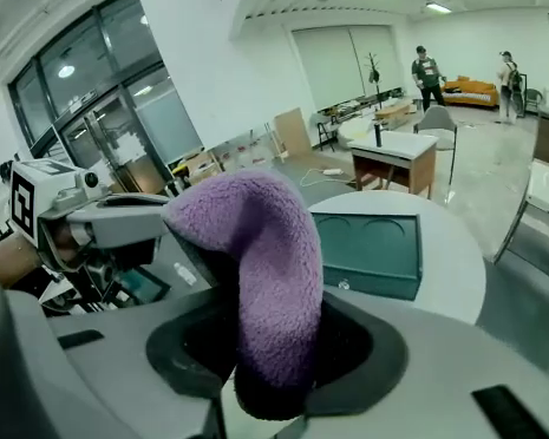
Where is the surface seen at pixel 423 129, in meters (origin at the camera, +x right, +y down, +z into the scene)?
(1.775, -1.023, 1.569)

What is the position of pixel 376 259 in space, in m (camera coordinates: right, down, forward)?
(0.169, 0.069, 0.275)

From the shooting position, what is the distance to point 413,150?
0.925 metres

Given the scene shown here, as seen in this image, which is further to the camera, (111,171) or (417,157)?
(111,171)

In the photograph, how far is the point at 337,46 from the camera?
2.869 metres

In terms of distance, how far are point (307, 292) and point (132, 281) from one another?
228.2cm

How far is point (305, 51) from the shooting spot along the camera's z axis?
2759 millimetres

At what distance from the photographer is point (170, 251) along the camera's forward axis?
200.7 centimetres

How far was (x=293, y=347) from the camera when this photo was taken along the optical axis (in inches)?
2.85

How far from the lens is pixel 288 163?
2913mm

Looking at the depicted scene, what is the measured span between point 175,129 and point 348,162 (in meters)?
3.120

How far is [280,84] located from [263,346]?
150.63 inches

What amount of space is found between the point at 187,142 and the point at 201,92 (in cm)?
96.2

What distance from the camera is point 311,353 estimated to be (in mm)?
76

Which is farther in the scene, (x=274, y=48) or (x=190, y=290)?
(x=274, y=48)

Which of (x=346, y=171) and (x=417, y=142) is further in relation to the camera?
(x=346, y=171)

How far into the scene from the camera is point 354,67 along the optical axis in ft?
10.587

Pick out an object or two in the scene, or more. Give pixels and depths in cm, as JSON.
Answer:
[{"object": "cloth", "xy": [256, 257], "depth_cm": 8.1}, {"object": "box", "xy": [370, 253], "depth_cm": 28.9}]
